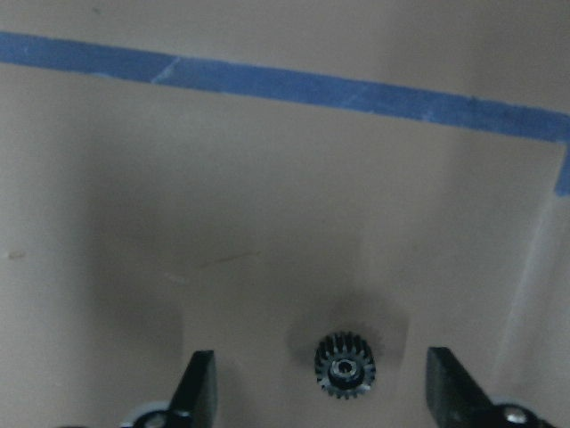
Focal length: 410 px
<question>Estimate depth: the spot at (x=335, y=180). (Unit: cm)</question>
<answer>14.2 cm.</answer>
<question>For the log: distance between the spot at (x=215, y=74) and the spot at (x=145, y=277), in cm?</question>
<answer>7.8 cm.</answer>
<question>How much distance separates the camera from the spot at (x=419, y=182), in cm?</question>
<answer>14.1 cm.</answer>
